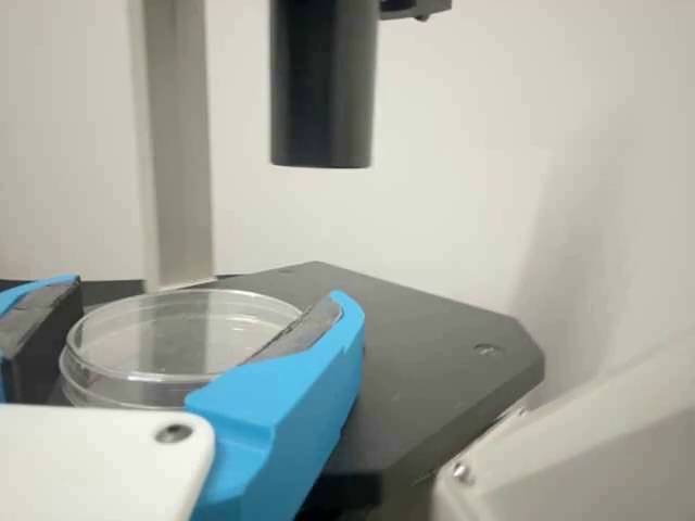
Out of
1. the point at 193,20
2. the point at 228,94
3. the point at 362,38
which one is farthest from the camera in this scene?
the point at 228,94

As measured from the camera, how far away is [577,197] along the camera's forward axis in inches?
16.13

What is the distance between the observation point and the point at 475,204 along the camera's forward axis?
1.537 ft

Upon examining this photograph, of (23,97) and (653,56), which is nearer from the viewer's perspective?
(653,56)

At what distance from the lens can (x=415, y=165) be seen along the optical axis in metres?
0.50

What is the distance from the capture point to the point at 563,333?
43.6 centimetres

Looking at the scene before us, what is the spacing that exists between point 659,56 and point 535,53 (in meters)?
0.09

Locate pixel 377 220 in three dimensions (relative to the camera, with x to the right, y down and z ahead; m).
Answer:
(0.039, -0.047, 0.541)

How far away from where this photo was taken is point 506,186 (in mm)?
447

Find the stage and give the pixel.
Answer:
(434, 348)

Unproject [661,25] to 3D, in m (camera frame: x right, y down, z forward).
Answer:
(0.235, -0.174, 0.351)

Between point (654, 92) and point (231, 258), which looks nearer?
point (654, 92)

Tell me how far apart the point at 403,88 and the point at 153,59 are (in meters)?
0.28

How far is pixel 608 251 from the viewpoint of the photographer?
0.40 meters

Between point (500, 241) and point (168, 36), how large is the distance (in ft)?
1.09

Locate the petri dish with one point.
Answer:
(163, 345)

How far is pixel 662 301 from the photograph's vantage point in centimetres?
38.3

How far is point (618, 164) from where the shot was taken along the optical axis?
38.4cm

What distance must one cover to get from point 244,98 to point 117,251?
0.31 metres
